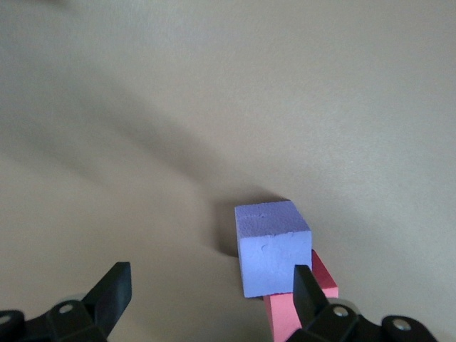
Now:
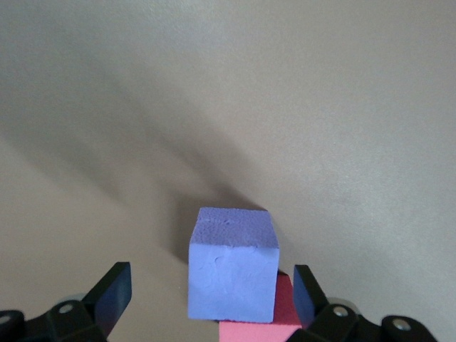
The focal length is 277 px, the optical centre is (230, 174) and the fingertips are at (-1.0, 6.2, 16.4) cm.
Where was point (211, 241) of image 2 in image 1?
[256, 233]
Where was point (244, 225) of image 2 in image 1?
[276, 216]
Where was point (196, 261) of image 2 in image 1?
[246, 252]
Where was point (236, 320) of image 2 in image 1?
[283, 292]
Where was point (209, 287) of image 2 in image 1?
[259, 270]
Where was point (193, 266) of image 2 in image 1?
[245, 256]
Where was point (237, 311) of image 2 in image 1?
[283, 284]
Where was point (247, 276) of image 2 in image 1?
[288, 256]
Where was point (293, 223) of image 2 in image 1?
[312, 207]
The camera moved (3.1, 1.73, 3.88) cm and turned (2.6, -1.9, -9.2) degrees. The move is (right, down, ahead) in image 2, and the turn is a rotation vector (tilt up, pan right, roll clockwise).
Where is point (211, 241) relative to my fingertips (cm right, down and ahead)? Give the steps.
Same point in image 1: (256, 233)
Lens distortion: small
With the camera's turn undone = (256, 233) rotated by (-2.6, 1.9, 9.2) degrees = (255, 251)
Disparity in x = 255 − 211 = 44 px
Pixels from centre = 255 − 230 = 25 px
Depth = (focal length × move right − pixels from centre × move ahead) / disparity = (277 × 3.1 − 25 × 3.88) / 44 = (858.7 − 97) / 44 = 761.7 / 44 = 17.3 cm
Right of the camera = (x − centre x) × depth / focal length = (211 − 230) × 17.3 / 277 = -1.2 cm
Down from the camera = (y − centre y) × depth / focal length = (241 − 174) × 17.3 / 277 = 4.2 cm
From the fingertips = (right, down, depth) − fingertips = (-1.2, 4.2, 17.3) − (-1.0, 6.2, 16.4) = (-0.2, -2.0, 0.9) cm
Between the fingers? no
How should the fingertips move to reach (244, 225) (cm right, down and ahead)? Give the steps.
Same point in image 1: (276, 216)
Lens distortion: small
With the camera's turn undone = (276, 216) rotated by (-2.6, 1.9, 9.2) degrees = (277, 237)
Disparity in x = 277 − 244 = 33 px
Pixels from centre = 277 − 230 = 47 px
Depth = (focal length × move right − pixels from centre × move ahead) / disparity = (277 × 3.1 − 47 × 3.88) / 33 = (858.7 − 182.36) / 33 = 676.34 / 33 = 20.5 cm
Right of the camera = (x − centre x) × depth / focal length = (244 − 230) × 20.5 / 277 = 1.0 cm
Down from the camera = (y − centre y) × depth / focal length = (225 − 174) × 20.5 / 277 = 3.8 cm
From the fingertips = (right, down, depth) − fingertips = (1.0, 3.8, 20.5) − (-1.0, 6.2, 16.4) = (2.0, -2.4, 4.1) cm
Between the fingers? no
